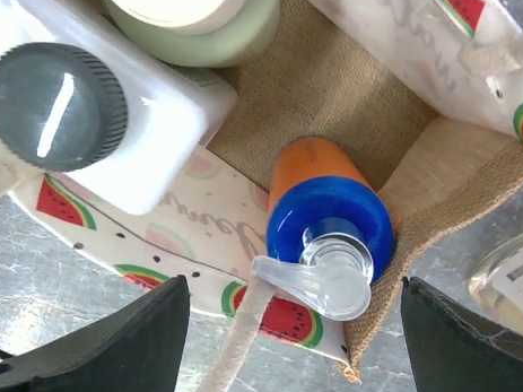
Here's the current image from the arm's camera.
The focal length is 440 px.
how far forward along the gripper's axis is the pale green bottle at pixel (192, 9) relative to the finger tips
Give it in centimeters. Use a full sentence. Only counting the approach direction, the pale green bottle at pixel (192, 9) is forward of the fingertip plane by 5.9 cm.
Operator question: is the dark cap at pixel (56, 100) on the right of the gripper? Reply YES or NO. NO
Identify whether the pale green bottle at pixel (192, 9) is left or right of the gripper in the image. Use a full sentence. To grasp the pale green bottle at pixel (192, 9), the jaws have to slide left.
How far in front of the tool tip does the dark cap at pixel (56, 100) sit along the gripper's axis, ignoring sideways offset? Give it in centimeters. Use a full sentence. Projected onto the approach axis, the distance from the fingertips to the dark cap at pixel (56, 100) comes to 2.5 cm.
